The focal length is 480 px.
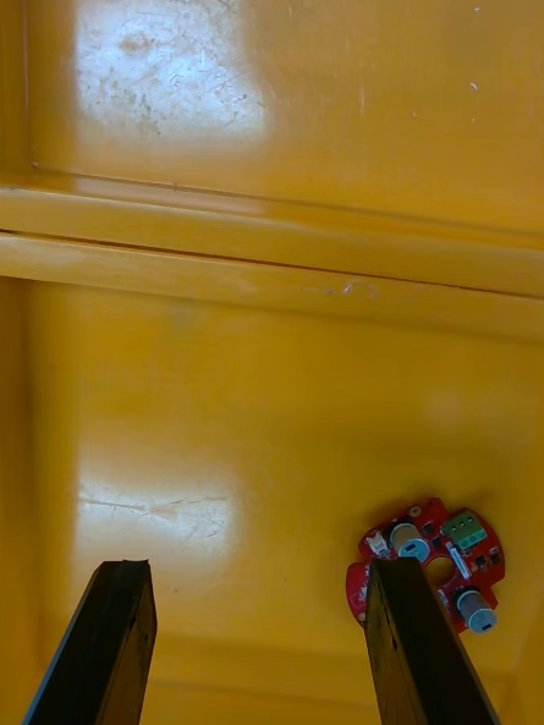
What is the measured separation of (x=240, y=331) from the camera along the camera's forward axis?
0.778 ft

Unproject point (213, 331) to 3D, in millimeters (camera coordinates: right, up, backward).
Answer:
(-29, 15, -238)

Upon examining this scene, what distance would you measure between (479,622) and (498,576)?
2.8 centimetres

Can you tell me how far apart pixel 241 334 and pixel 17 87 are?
0.147 m

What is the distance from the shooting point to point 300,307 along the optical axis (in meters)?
0.168

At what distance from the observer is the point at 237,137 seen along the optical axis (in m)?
0.209

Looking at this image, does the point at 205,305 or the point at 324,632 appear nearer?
the point at 205,305

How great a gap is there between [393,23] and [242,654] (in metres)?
0.351

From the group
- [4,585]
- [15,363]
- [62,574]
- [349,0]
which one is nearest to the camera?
[349,0]

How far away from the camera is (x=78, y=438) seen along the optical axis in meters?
0.260

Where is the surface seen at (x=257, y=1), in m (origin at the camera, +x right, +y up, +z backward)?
(-0.006, 0.149, -0.192)

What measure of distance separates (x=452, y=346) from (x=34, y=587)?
280 millimetres

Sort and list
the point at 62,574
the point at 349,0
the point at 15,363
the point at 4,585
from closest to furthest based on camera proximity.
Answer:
the point at 349,0 < the point at 15,363 < the point at 4,585 < the point at 62,574

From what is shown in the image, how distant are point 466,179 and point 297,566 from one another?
0.737ft

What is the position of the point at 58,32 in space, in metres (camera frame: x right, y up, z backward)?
(-0.091, 0.141, -0.197)

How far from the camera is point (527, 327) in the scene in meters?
0.168

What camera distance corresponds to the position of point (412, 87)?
0.658 feet

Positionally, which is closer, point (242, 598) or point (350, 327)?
point (350, 327)

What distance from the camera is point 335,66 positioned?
0.653 ft

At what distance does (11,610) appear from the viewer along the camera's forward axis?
0.274 meters

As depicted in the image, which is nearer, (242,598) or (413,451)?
(413,451)

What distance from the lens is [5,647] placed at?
10.82 inches

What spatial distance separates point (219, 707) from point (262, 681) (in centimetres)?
3.1
